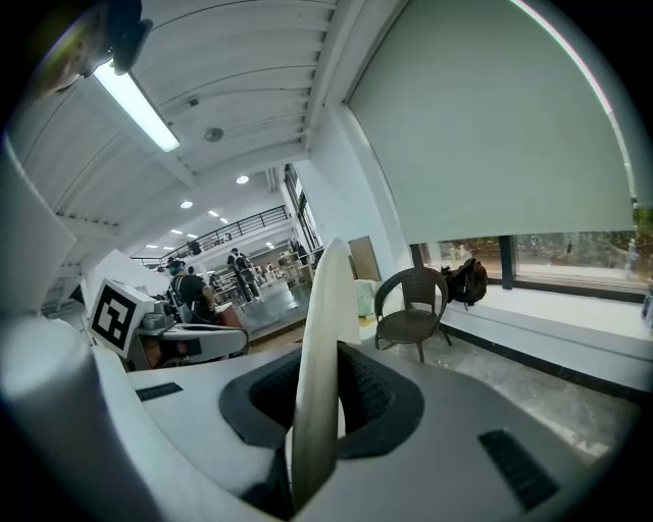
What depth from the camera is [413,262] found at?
5.259ft

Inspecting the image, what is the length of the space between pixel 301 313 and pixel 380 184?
2.131m

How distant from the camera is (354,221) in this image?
6.625ft

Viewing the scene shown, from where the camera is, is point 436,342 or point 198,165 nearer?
point 436,342

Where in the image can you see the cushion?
(328,335)

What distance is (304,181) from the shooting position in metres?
3.428

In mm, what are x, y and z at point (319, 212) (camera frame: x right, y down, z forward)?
(-147, -1167, 3267)

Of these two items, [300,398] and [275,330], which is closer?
[300,398]

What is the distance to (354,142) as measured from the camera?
1392 mm

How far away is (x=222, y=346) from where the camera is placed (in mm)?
147

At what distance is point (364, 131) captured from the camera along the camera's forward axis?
138.9 cm

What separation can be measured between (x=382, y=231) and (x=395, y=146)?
860 millimetres

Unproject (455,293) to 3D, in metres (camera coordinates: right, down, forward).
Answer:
(0.906, 0.193, 0.884)

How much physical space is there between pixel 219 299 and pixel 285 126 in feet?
12.872

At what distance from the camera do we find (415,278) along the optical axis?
1.102 metres

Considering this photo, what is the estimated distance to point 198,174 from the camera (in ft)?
6.095

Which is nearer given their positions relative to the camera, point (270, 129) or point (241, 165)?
point (270, 129)

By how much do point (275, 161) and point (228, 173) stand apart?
818 mm
